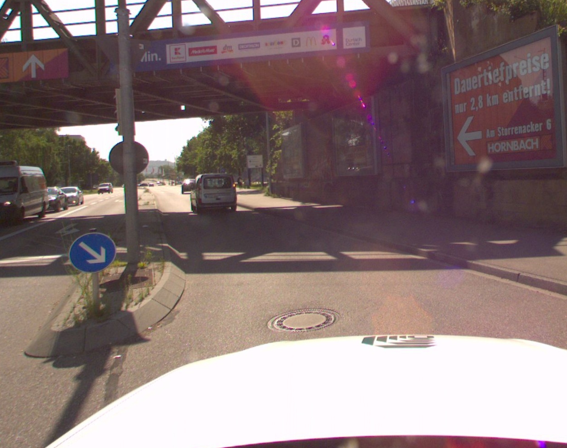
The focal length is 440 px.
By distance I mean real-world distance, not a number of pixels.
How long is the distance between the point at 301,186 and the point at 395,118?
36.7ft

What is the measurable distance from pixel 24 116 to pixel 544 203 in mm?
25147

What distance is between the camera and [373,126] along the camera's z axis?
15.2 metres

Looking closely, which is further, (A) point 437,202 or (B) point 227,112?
(B) point 227,112

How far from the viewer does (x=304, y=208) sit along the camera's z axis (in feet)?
67.2

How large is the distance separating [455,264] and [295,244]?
15.6 ft

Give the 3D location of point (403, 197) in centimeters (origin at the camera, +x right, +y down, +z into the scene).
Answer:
(400, -83, 1424)

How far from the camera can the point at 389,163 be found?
597 inches

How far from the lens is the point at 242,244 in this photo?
38.2ft

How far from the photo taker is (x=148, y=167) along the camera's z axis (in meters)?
8.48

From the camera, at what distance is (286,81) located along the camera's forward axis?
17.5 meters

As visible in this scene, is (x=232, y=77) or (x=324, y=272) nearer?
(x=324, y=272)

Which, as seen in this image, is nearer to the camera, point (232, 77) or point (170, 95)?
point (232, 77)

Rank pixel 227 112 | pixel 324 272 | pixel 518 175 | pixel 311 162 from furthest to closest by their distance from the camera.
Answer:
pixel 227 112, pixel 311 162, pixel 518 175, pixel 324 272

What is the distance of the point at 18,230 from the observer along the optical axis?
21.9 m

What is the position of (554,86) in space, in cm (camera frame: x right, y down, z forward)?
(531, -262, 755)

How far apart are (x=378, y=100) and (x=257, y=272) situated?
31.8 ft

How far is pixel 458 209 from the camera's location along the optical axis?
37.3ft

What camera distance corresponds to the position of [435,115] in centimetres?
1207

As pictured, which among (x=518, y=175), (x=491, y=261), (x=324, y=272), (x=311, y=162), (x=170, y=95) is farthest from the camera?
(x=311, y=162)

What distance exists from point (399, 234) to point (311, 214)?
7168 mm

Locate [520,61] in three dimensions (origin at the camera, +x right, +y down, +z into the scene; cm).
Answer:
(509, -342, 837)

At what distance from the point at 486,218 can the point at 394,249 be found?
318 cm
